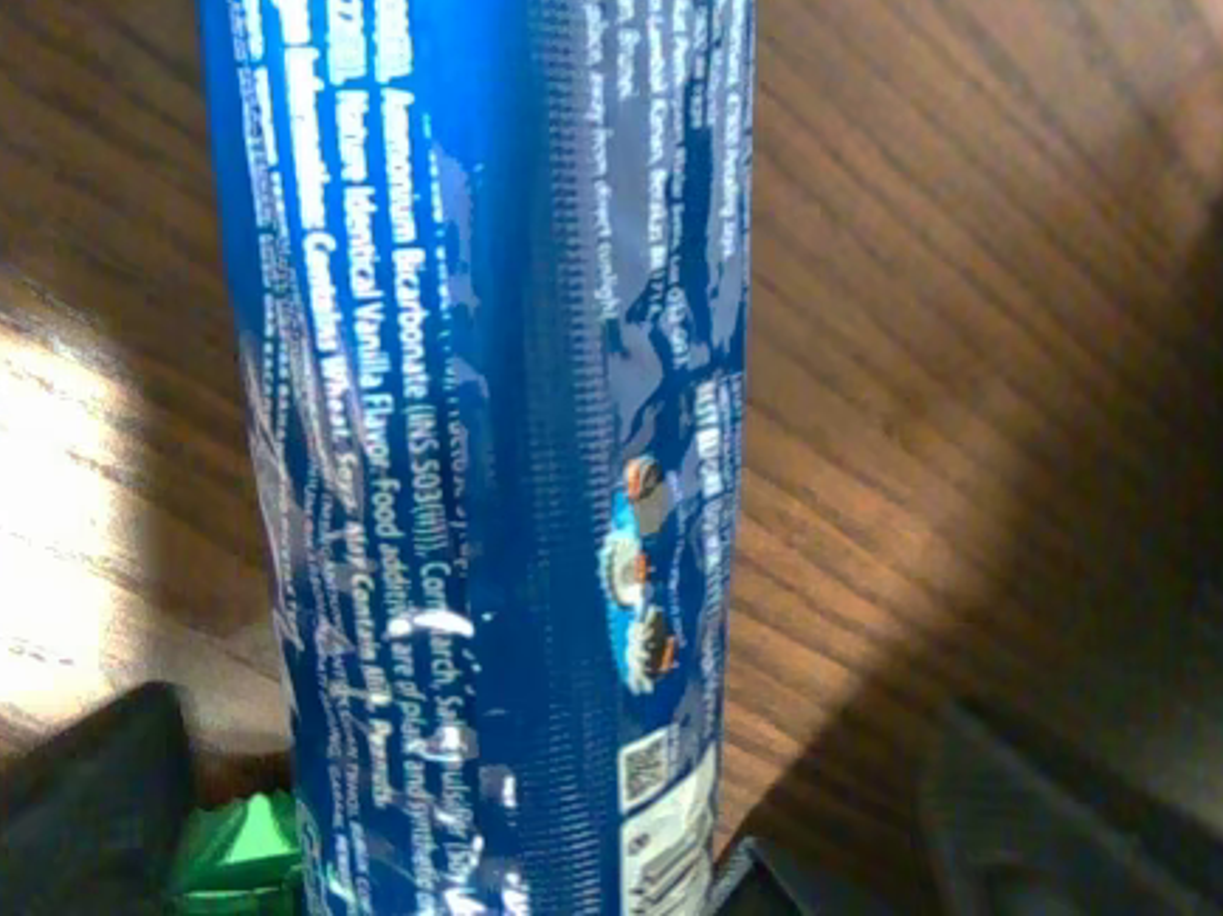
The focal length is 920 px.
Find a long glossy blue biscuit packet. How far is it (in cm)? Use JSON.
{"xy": [483, 54], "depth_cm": 6.1}
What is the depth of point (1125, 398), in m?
0.140
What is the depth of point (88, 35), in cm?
9.0
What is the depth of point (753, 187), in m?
0.114
